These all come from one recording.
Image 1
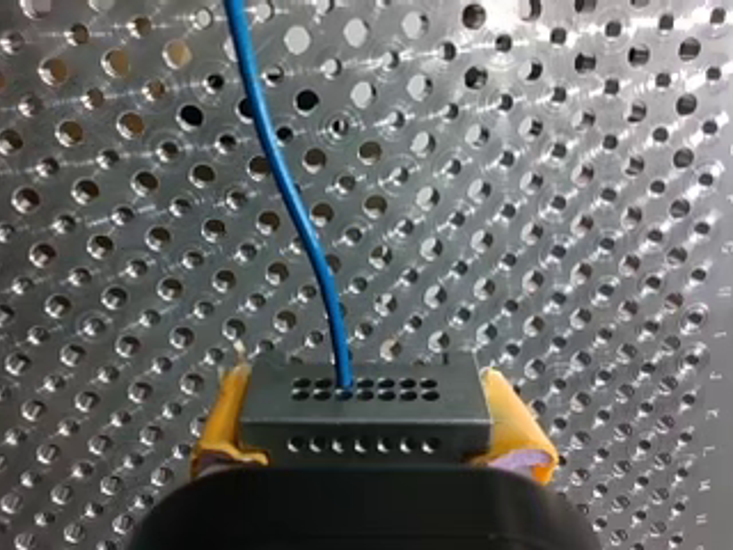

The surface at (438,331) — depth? 11.0 inches
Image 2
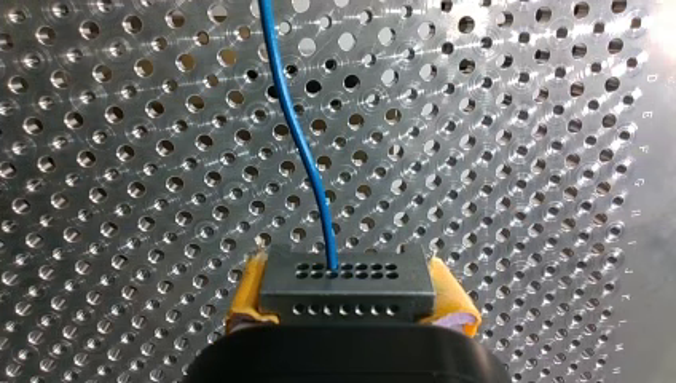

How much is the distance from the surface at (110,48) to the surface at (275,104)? 3.2 inches
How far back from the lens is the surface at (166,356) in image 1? 10.4 inches
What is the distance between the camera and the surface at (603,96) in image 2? 10.3 inches
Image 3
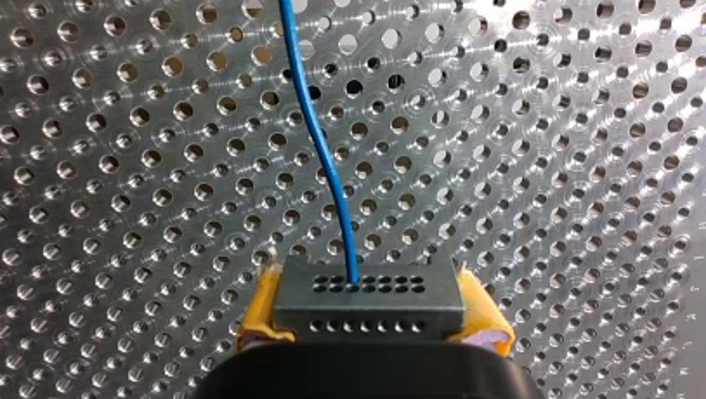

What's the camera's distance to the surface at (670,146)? 10.6 inches
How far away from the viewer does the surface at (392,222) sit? 10.8 inches
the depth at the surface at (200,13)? 9.2 inches
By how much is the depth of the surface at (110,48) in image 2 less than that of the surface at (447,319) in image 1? 1.9 inches
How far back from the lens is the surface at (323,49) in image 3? 9.5 inches
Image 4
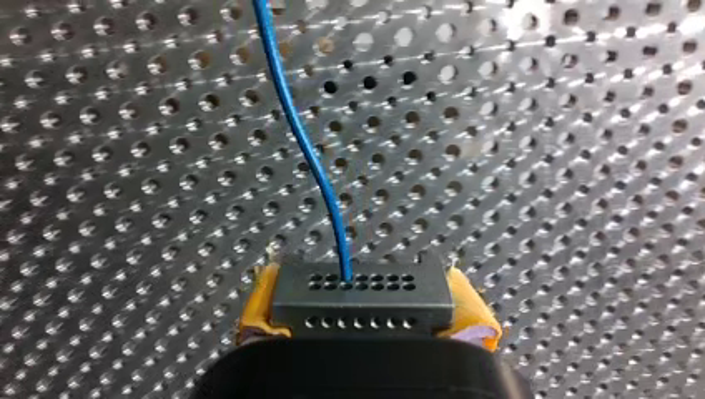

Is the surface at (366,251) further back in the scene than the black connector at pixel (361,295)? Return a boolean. True
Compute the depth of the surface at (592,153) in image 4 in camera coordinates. 10.6 inches
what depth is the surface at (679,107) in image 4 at 10.2 inches
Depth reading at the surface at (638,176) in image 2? 11.1 inches
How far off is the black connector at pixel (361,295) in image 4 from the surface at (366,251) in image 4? 6.8 inches
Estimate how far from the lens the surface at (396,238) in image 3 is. 10.8 inches
